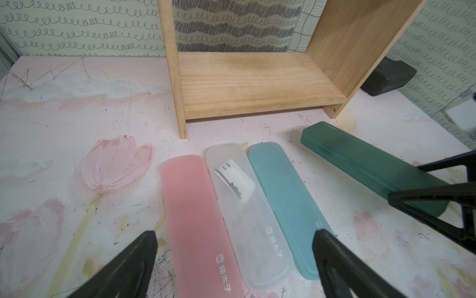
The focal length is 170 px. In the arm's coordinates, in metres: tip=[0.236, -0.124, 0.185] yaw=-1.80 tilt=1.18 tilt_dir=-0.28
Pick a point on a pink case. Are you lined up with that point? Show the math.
Pink case: pixel (207, 273)
Going straight down, the gripper lands at: (220, 270)
Gap right in the image ~ -0.017 m
Gap up in the image ~ -0.003 m
Image right, in the arm's axes = (cos(yaw), sin(yaw)) = (cos(-1.80), sin(-1.80)) = (-0.227, -0.974)
Image up, in the arm's axes = (-sin(yaw), cos(yaw)) = (0.974, -0.227)
Move = gap right * image right + gap up * image up = -0.017 * (-0.227, -0.974) + (-0.003) * (0.974, -0.227) = (0.001, 0.017) m
New position = tip + move = (0.236, -0.124) + (0.001, 0.017) = (0.237, -0.107) m
Length of the move = sqrt(0.001**2 + 0.017**2) = 0.017 m
Lined up (within 0.02 m)? 0.017 < 0.02, so yes
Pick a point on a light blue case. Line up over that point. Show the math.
Light blue case: pixel (298, 214)
Going straight down, the gripper lands at: (220, 270)
Gap right in the image ~ 0.119 m
Gap up in the image ~ 0.070 m
Image right, in the arm's axes = (cos(yaw), sin(yaw)) = (cos(-1.80), sin(-1.80)) = (-0.227, -0.974)
Image up, in the arm's axes = (-sin(yaw), cos(yaw)) = (0.974, -0.227)
Move = gap right * image right + gap up * image up = 0.119 * (-0.227, -0.974) + 0.070 * (0.974, -0.227) = (0.041, -0.132) m
New position = tip + move = (0.236, -0.124) + (0.041, -0.132) = (0.277, -0.256) m
Length of the move = sqrt(0.041**2 + (-0.132)**2) = 0.138 m
Already lined up (within 0.02 m)? 0.138 >= 0.02, so no
